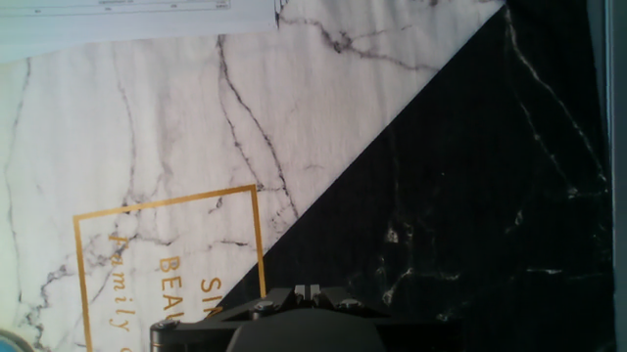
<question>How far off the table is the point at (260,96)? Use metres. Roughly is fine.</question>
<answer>Approx. 0.00 m</answer>
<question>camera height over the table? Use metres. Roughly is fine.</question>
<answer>Approx. 0.42 m</answer>
